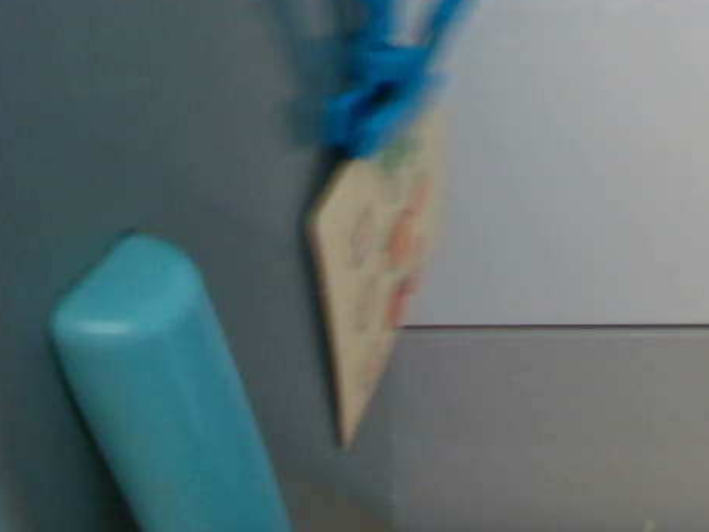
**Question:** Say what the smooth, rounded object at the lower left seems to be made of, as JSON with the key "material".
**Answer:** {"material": "plastic"}

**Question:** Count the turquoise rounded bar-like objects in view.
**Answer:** Just one.

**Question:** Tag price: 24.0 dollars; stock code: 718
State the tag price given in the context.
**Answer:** The tag price is 24.0 dollars.

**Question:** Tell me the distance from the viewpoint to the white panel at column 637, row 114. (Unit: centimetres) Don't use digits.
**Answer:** Thirty-nine centimetres.

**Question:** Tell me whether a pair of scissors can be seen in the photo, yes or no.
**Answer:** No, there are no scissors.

